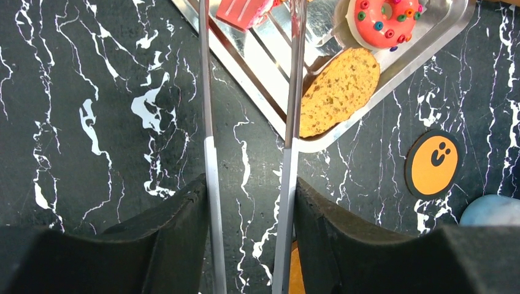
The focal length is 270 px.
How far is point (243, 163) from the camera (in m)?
0.281
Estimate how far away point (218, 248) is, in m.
0.137
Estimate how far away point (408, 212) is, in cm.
33.7
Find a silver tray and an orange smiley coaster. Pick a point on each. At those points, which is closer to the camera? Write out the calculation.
Silver tray: at (251, 52), depth ≈ 25.6 cm
Orange smiley coaster: at (434, 162), depth ≈ 32.4 cm
Compare the depths: 25.6 < 32.4
Closer: silver tray
